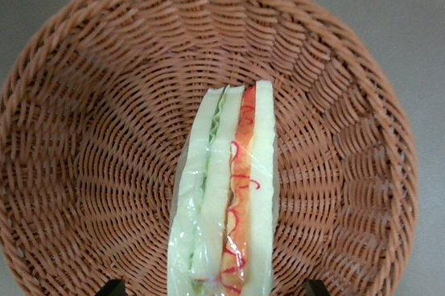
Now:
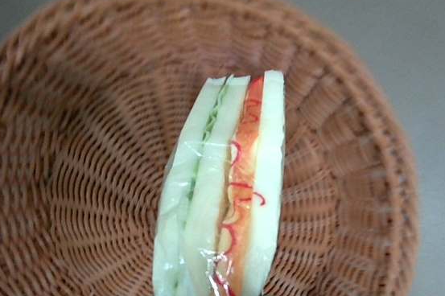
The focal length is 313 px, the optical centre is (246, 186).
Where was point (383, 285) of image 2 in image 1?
[383, 257]
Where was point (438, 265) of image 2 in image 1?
[438, 245]
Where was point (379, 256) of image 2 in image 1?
[380, 230]
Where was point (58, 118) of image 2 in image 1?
[85, 100]
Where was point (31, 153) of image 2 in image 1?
[61, 132]
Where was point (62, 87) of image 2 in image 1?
[90, 71]
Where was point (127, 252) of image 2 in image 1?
[146, 225]
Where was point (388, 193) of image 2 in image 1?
[389, 171]
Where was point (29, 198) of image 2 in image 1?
[58, 173]
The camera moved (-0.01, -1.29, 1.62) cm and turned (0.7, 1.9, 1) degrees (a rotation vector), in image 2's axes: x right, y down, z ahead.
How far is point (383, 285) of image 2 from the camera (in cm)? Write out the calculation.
In image 1: (383, 257)
Lens distortion: small
With the camera's turn undone = (383, 257) rotated by (-0.7, -1.9, -1) degrees = (372, 258)
Parallax in y = 258 - 285 = -27 px
Pixels from centre = 258 - 186 = 72 px
Depth = (focal length · move down - pixels from centre · move ahead) / parallax = (313 · (-1.29) - 72 · 1.62) / (-27) = (-403.77 - 116.64) / (-27) = -520.41 / (-27) = 19.3 cm
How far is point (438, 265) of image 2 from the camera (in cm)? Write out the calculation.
In image 1: (438, 245)
Lens distortion: small
With the camera's turn undone = (438, 245) rotated by (-0.7, -1.9, -1) degrees = (425, 245)
Parallax in y = 245 - 265 = -20 px
Pixels from centre = 245 - 186 = 59 px
Depth = (focal length · move down - pixels from centre · move ahead) / parallax = (313 · (-1.29) - 59 · 1.62) / (-20) = (-403.77 - 95.58) / (-20) = -499.35 / (-20) = 25.0 cm
